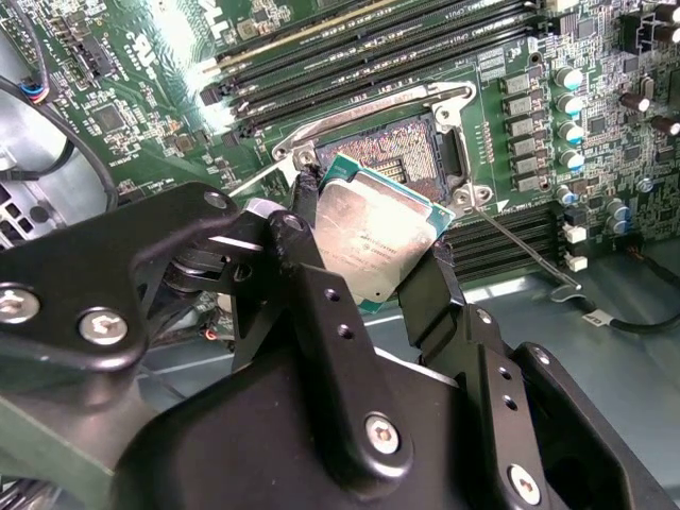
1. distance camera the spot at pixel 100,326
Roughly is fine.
6 cm
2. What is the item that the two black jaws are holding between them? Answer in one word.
Processor
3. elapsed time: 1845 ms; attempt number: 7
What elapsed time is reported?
The reported elapsed time is 1845 ms.
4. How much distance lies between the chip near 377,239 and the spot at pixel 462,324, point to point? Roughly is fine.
4 cm
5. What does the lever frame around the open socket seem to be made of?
It seems to be made of silvery metal.
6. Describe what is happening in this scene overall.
A black robotic gripper is holding a processor near an open socket on a green circuit board. Long memory slots lie on both sides of the socket, and many small electronic components are spread around the board. Some cables are visible at the edges.
